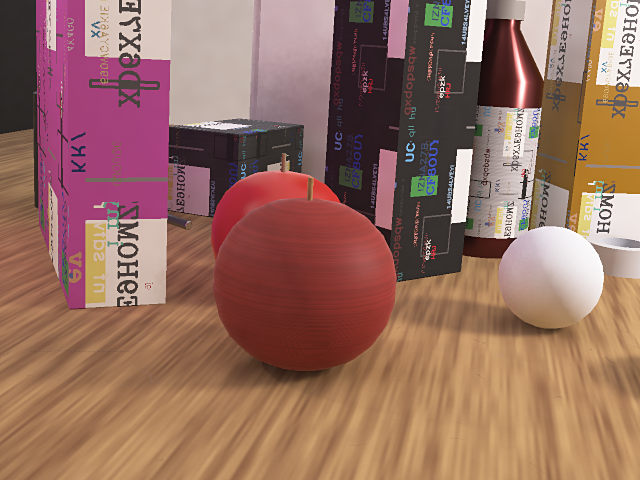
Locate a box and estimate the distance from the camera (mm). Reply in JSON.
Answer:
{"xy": [225, 159], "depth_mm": 696}

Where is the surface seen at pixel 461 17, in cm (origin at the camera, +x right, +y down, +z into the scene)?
(8.6, -13.6, 53.6)

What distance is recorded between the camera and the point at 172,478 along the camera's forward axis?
293mm

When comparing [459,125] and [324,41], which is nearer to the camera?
[459,125]

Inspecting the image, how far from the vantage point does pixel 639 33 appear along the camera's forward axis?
0.614m

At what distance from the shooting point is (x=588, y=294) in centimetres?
45.2

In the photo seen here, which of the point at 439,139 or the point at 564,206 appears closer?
the point at 439,139

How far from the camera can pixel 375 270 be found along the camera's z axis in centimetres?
37.0

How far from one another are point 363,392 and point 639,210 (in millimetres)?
357

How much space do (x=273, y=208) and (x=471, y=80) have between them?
0.225 metres

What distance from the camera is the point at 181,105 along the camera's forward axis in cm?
310.5

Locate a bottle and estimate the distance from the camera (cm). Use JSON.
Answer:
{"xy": [503, 135], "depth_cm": 60.9}

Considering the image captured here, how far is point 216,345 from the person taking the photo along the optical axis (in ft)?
1.381

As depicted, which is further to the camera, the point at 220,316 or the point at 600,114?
the point at 600,114

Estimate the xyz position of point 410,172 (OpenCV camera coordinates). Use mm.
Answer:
(55, -41, 537)

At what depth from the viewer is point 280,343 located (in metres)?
0.365

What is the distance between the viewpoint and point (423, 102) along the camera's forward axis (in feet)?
1.744

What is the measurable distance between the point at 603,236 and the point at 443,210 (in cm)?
14.5

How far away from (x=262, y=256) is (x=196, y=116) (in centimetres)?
282.6
